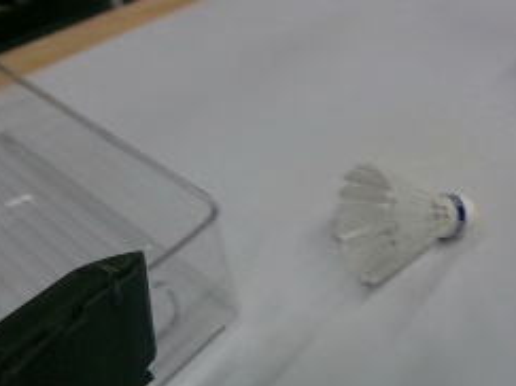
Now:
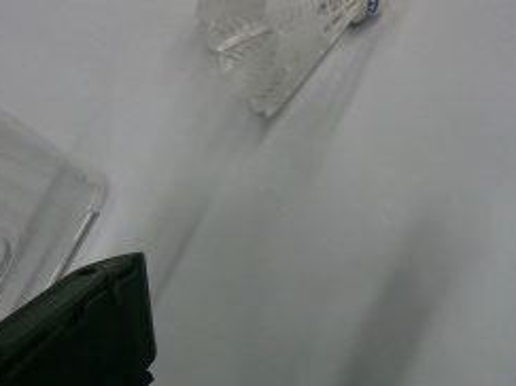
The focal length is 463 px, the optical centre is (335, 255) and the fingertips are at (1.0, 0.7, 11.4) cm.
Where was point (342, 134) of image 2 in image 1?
[427, 309]
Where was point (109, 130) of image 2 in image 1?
[251, 273]
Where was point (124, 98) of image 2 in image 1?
[267, 255]
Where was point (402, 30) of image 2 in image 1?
[479, 249]
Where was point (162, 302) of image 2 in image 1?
out of view
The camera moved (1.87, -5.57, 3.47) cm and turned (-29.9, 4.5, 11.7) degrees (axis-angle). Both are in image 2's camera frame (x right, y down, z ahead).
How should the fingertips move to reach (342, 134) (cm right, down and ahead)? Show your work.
In image 1: (427, 309)
Lens distortion: small
With the camera's turn undone = (427, 309) rotated by (29.9, -4.5, -11.7) degrees = (379, 40)
Parallax in y = 40 − 134 = -94 px
Pixels from centre = 40 − 255 = -215 px
Depth = (focal length × move down − pixels from centre × move ahead) / parallax = (463 × (-5.57) − (-215) × 3.47) / (-94) = (-2578.91 − (-746.05)) / (-94) = -1832.86 / (-94) = 19.5 cm
Right of the camera = (x − centre x) × depth / focal length = (342 − 335) × 19.5 / 463 = 0.3 cm
Down from the camera = (y − centre y) × depth / focal length = (134 − 255) × 19.5 / 463 = -5.1 cm
From the fingertips = (right, down, depth) − fingertips = (0.3, -5.1, 19.5) − (1.0, 0.7, 11.4) = (-0.7, -5.8, 8.1) cm
Between the fingers? no
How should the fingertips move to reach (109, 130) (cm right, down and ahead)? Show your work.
In image 1: (251, 273)
Lens distortion: small
With the camera's turn undone = (251, 273) rotated by (29.9, -4.5, -11.7) degrees = (179, 37)
Parallax in y = 37 − 130 = -93 px
Pixels from centre = 37 − 255 = -218 px
Depth = (focal length × move down − pixels from centre × move ahead) / parallax = (463 × (-5.57) − (-218) × 3.47) / (-93) = (-2578.91 − (-756.46)) / (-93) = -1822.45 / (-93) = 19.6 cm
Right of the camera = (x − centre x) × depth / focal length = (109 − 335) × 19.6 / 463 = -9.6 cm
Down from the camera = (y − centre y) × depth / focal length = (130 − 255) × 19.6 / 463 = -5.3 cm
From the fingertips = (right, down, depth) − fingertips = (-9.6, -5.3, 19.6) − (1.0, 0.7, 11.4) = (-10.6, -6.0, 8.2) cm
Between the fingers? no
